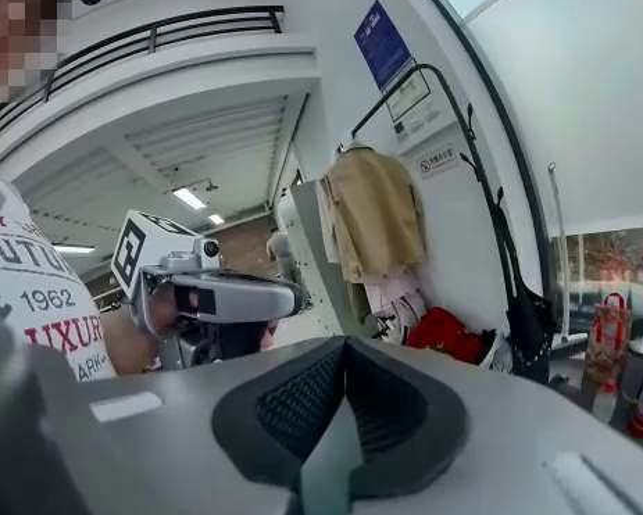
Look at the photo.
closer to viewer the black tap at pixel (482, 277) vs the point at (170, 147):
not visible
the point at (379, 156) z distance from camera:
111.7 cm
d(the black bag at pixel (531, 321), the point at (381, 285)):
89.4 cm
farthest of the point at (185, 303) and the point at (542, 206):
the point at (542, 206)
pixel of the rack:
(483, 182)
